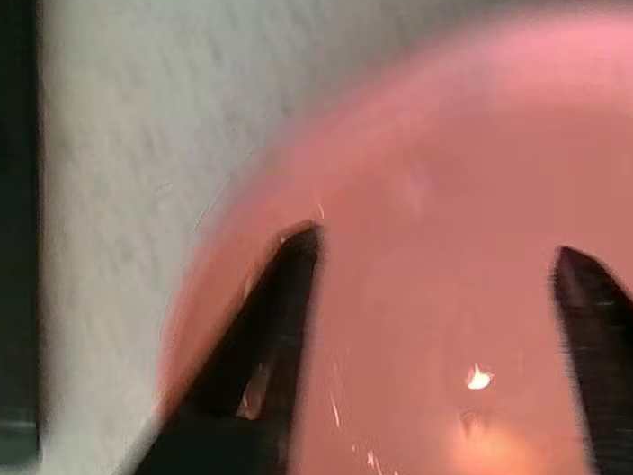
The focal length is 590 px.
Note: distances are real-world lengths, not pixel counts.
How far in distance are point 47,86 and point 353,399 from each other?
109 mm

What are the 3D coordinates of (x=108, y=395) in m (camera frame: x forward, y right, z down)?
(0.176, -0.060, 0.047)

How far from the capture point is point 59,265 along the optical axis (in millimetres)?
159

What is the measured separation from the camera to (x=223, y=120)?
0.15m

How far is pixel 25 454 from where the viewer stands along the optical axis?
0.18 metres

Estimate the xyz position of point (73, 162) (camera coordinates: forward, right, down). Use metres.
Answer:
(0.149, -0.058, -0.018)

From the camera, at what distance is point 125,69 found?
14.2cm

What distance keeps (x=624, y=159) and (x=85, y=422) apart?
0.578 feet

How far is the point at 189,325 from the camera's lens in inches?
6.15

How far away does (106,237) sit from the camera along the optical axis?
0.16m

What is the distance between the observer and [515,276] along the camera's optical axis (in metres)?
0.17

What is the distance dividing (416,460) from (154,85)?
12.7 cm

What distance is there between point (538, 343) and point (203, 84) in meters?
0.12

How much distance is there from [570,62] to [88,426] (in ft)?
0.56

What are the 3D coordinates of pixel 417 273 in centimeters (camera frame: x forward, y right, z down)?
(16.1, 2.9, 1.0)

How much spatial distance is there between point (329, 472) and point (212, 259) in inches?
2.96

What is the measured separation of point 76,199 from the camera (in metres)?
0.15

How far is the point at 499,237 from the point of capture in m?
0.16
